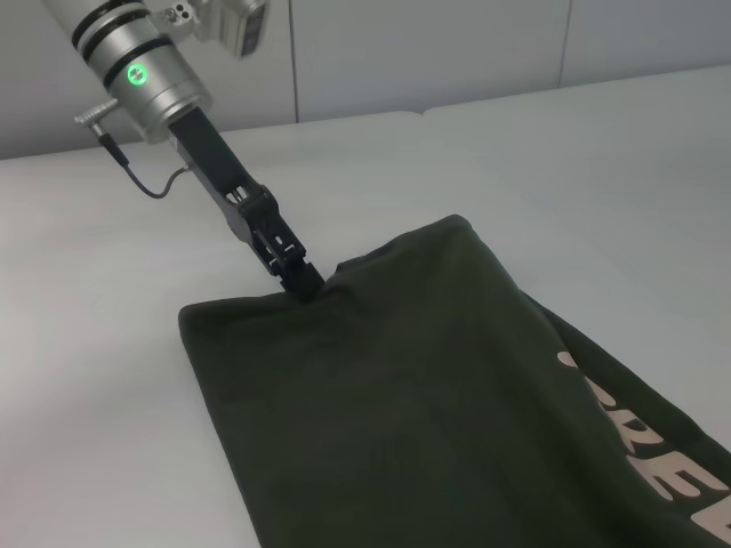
[request] What distance is the pale grey wall near x=434, y=51 from the camera at?
(A) 50 centimetres
(B) 90 centimetres
[reply] B
[request] depth of the spot at x=22, y=148
(A) 80 centimetres
(B) 130 centimetres
[reply] A
[request] Which one is deeper in the image, the spot at x=316, y=148 or the spot at x=71, y=209?
(A) the spot at x=316, y=148
(B) the spot at x=71, y=209
[reply] A
